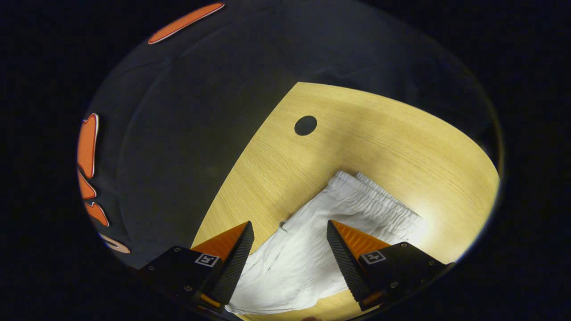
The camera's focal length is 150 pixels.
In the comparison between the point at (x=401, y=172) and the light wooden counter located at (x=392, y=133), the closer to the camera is the point at (x=401, y=172).
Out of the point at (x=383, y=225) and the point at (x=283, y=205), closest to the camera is the point at (x=383, y=225).
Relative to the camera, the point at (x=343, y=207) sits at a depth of 20.1cm.
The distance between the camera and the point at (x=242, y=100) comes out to 32.2cm.
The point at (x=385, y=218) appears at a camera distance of 15.9cm.
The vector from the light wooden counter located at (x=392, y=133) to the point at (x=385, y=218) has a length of 16.7cm.
